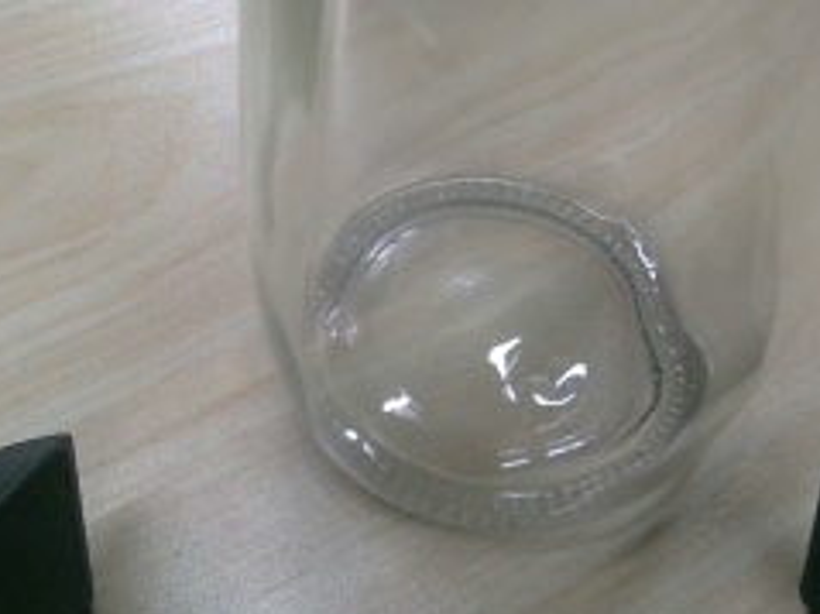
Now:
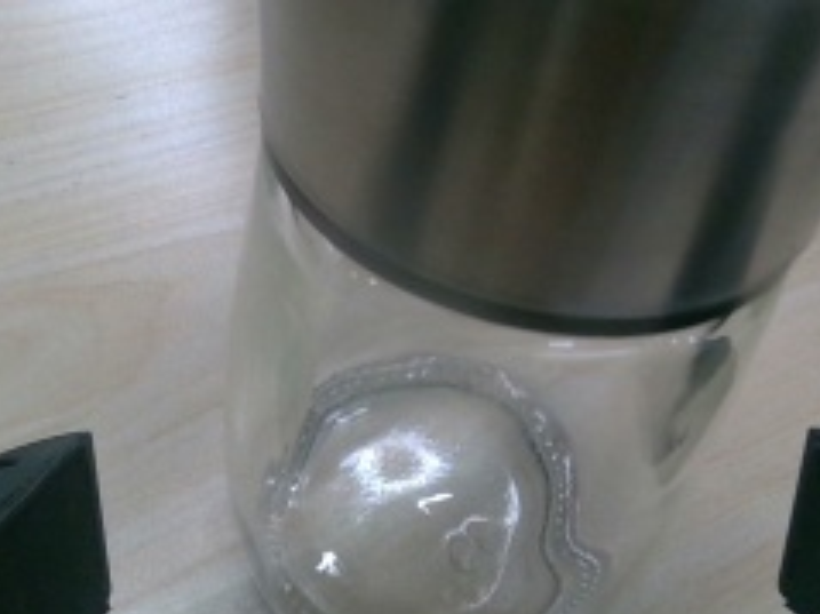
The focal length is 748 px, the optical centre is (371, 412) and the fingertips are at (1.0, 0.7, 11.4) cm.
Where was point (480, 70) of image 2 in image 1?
out of view
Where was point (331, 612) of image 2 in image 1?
[385, 447]
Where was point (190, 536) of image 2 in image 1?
[220, 368]
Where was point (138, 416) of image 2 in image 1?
[159, 240]
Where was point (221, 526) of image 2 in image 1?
[255, 356]
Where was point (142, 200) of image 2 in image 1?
[155, 9]
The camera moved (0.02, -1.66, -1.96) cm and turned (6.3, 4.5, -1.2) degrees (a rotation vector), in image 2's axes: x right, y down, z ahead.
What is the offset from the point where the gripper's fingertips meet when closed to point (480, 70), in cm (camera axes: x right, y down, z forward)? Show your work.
In image 1: out of view, so can't triangulate
Depth by eye ≈ 7.1 cm
Right of the camera = (x - centre x) × depth / focal length = (480 - 371) × 7.1 / 748 = 1.0 cm
Down from the camera = (y - centre y) × depth / focal length = (70 - 412) × 7.1 / 748 = -3.2 cm
Offset = (right, down, depth) - fingertips = (1.0, -3.2, 7.1) - (1.0, 0.7, 11.4) = (0.0, -3.9, -4.3) cm
Would the fingertips close on that exact spot? no
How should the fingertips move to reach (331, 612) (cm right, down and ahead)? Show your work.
In image 1: (385, 447)
Lens distortion: small
Corrected for the turn = (385, 447) rotated by (-6.3, -4.5, 1.2) degrees = (324, 530)
Shift in y = 530 - 612 = -82 px
Pixels from centre = 530 - 412 = 118 px
Depth = (focal length × move down - pixels from centre × move ahead) / shift = (748 × (-1.66) - 118 × (-1.96)) / (-82) = (-1241.68 - (-231.28)) / (-82) = -1010.4 / (-82) = 12.3 cm
Right of the camera = (x - centre x) × depth / focal length = (331 - 371) × 12.3 / 748 = -0.7 cm
Down from the camera = (y - centre y) × depth / focal length = (612 - 412) × 12.3 / 748 = 3.3 cm
Offset = (right, down, depth) - fingertips = (-0.7, 3.3, 12.3) - (1.0, 0.7, 11.4) = (-1.7, 2.6, 0.9) cm
Would the fingertips close on that exact spot? no
